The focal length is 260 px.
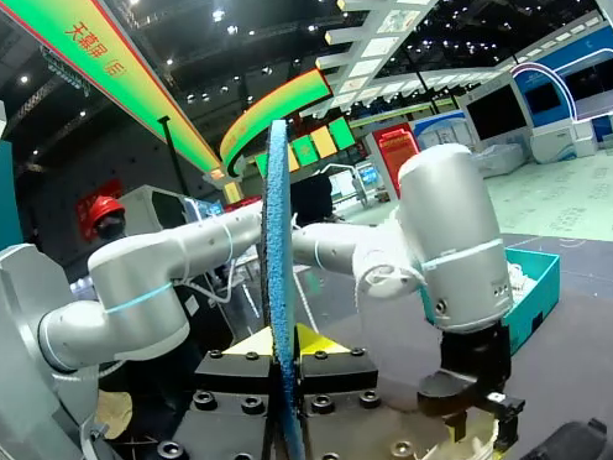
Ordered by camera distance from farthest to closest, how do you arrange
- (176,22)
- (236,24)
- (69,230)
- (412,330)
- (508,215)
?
(69,230)
(236,24)
(176,22)
(508,215)
(412,330)

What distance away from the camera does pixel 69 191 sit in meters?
5.242

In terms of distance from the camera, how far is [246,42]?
17.256 feet

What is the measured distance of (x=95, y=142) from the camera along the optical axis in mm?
5627

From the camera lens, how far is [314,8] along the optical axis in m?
4.752

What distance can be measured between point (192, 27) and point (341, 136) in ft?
17.848

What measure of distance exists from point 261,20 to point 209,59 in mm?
1677

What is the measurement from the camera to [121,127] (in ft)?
19.384

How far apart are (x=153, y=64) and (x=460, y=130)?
28.917 ft

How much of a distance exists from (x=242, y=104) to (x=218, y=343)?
7.120 meters

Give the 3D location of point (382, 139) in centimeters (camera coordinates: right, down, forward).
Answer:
(234.8, -275.6, 744.4)

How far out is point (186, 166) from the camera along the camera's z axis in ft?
25.118

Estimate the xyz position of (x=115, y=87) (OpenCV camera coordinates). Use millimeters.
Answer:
(-4226, -3274, 4085)

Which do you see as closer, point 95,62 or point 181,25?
point 95,62

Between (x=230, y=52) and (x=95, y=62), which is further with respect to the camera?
(x=230, y=52)

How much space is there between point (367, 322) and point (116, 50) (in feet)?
20.066

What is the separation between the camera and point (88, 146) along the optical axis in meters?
5.519

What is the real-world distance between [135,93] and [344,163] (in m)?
6.421

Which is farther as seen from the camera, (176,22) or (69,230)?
(69,230)

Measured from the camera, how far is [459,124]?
6.836 m

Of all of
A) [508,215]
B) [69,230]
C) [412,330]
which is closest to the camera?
[412,330]

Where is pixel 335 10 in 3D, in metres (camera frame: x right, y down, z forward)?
(0.889, -5.661, 4.997)

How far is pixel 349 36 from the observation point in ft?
19.166
